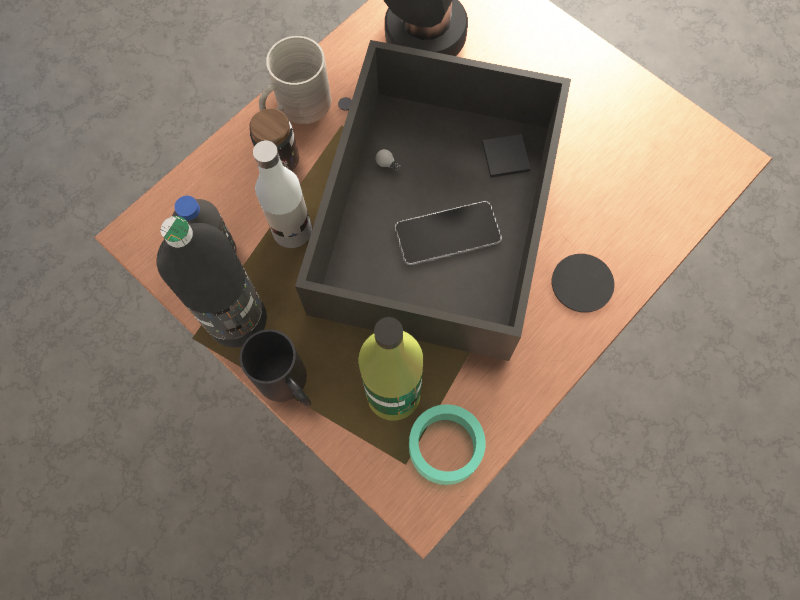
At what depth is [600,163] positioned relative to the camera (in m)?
1.18

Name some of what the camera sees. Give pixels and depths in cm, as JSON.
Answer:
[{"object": "bottle", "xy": [281, 198], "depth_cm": 99.6}, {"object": "mug", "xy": [272, 363], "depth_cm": 107.2}]

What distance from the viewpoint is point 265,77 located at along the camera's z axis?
2.01 m

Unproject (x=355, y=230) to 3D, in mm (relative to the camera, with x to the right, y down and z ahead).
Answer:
(-67, -105, 1141)

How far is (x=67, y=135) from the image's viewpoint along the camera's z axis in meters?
1.96

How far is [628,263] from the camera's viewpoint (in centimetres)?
112.3

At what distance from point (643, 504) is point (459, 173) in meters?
0.90

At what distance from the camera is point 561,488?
1.65 m

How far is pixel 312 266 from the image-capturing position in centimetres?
101.3

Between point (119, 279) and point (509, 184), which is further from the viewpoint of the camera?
point (119, 279)

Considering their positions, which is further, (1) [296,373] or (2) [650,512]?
(2) [650,512]

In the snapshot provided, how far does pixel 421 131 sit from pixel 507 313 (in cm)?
32.8

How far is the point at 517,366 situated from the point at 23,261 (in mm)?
1343

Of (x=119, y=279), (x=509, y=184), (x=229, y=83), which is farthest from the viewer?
(x=229, y=83)

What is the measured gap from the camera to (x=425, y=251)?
44.08 inches

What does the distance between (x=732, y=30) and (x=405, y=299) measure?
149.1 centimetres

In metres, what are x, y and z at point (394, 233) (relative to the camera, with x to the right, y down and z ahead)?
(-0.008, -0.100, 1.139)

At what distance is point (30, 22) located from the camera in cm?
207.7
